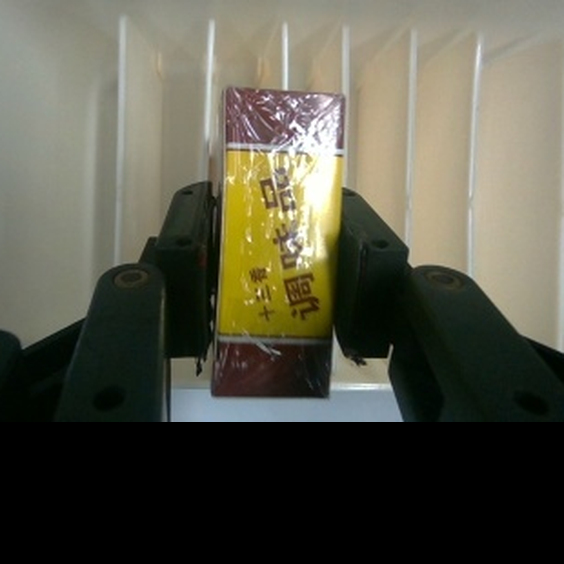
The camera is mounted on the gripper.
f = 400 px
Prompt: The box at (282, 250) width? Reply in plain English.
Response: Roughly 2.4 cm.

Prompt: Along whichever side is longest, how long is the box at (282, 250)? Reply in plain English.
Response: Looks like 6.0 cm.

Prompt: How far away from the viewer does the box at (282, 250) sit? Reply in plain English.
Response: Roughly 7.8 cm from the viewpoint.

